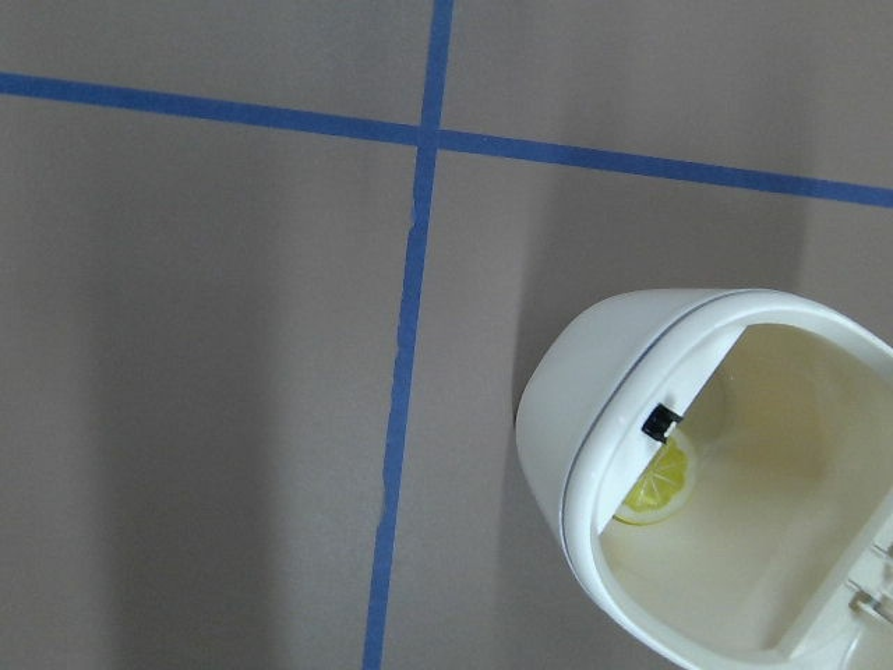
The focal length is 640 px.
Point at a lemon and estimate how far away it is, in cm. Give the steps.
Position in the image: (664, 485)
Edges: (638, 524), (691, 448)
Apparent size = sqrt((691 - 638)^2 + (524 - 448)^2) = 93 px
Real size: about 5.0 cm
Distance = focal length * real size / apparent size = 640 * 5.0 / 93 = 34.4 cm
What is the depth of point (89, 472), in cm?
33.0
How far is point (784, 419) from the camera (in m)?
0.31
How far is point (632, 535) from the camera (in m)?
0.34
